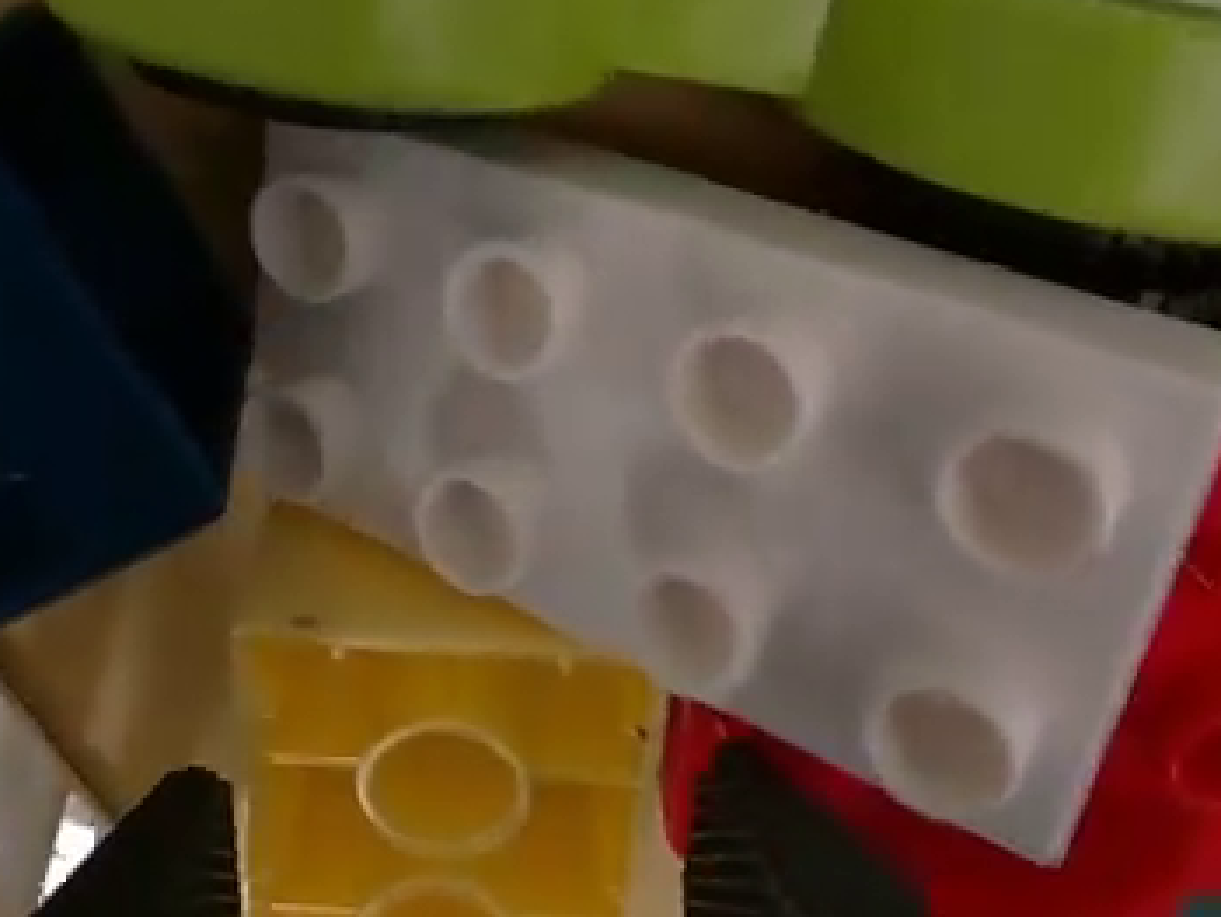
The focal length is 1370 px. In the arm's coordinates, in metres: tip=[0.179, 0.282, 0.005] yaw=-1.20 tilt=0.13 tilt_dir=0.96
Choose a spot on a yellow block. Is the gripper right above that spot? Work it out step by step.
Yellow block: at (441, 866)
Where the gripper would land: (471, 779)
Error right in the picture ≈ -0.002 m
Error up in the picture ≈ -0.009 m
Picture right, in the arm's axes = (cos(yaw), sin(yaw)) = (cos(-1.20), sin(-1.20)) = (0.362, -0.932)
Picture up, in the arm's axes = (-sin(yaw), cos(yaw)) = (0.932, 0.362)
Move = error right * picture right + error up * picture up = -0.002 * (0.362, -0.932) + (-0.009) * (0.932, 0.362) = (-0.009, -0.001) m
Goal = tip + move = (0.179, 0.282) + (-0.009, -0.001) = (0.170, 0.281) m
Length of the move = sqrt((-0.009)^2 + (-0.001)^2) = 0.009 m
Lined up (within 0.02 m)? 0.009 < 0.02, so yes
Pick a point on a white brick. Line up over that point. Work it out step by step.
White brick: at (709, 413)
Where the gripper would land: (471, 779)
Error right in the picture ≈ 0.015 m
Error up in the picture ≈ 0.033 m
Picture right, in the arm's axes = (cos(yaw), sin(yaw)) = (cos(-1.20), sin(-1.20)) = (0.362, -0.932)
Picture up, in the arm's axes = (-sin(yaw), cos(yaw)) = (0.932, 0.362)
Move = error right * picture right + error up * picture up = 0.015 * (0.362, -0.932) + 0.033 * (0.932, 0.362) = (0.036, -0.002) m
Goal = tip + move = (0.179, 0.282) + (0.036, -0.002) = (0.215, 0.280) m
Length of the move = sqrt(0.036^2 + (-0.002)^2) = 0.036 m
Lined up already (within 0.02 m)? 0.036 >= 0.02, so no
